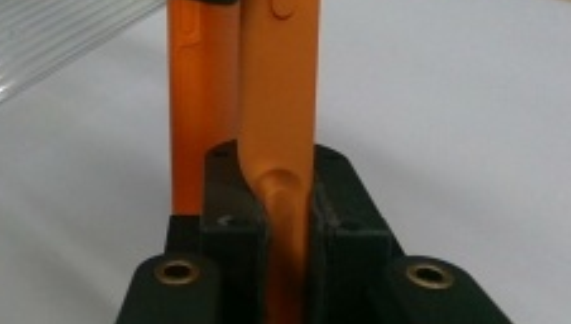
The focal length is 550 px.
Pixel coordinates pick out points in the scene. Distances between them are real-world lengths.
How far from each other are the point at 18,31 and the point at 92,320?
0.674 ft

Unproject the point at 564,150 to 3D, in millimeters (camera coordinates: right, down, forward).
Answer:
(126, -5, 267)

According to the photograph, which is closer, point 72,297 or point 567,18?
point 72,297

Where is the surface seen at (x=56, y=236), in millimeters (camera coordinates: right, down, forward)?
(-92, 30, 212)

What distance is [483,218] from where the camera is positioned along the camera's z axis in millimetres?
234

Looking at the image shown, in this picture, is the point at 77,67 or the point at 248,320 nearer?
the point at 248,320

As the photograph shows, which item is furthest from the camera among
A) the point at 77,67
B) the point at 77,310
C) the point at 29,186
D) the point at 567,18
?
the point at 567,18

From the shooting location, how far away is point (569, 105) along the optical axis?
292 mm

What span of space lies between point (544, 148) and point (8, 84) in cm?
26.7

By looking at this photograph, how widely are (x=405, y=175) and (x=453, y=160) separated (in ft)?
0.08

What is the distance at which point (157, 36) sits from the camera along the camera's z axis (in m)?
0.32

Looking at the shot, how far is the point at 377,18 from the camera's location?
0.35m

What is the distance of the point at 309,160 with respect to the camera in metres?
0.08

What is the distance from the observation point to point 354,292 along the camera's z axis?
79 mm

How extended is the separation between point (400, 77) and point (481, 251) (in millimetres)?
113

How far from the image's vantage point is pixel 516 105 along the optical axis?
29.0 centimetres

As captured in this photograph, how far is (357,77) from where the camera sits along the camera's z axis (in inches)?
11.80

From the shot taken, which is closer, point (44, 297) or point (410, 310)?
point (410, 310)

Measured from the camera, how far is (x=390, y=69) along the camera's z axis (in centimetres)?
30.6

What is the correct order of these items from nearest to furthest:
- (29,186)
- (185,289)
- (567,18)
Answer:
(185,289) → (29,186) → (567,18)

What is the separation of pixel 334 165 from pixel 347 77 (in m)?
0.21

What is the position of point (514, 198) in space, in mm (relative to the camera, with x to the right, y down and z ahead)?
(94, 15, 243)

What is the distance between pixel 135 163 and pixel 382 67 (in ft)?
0.48
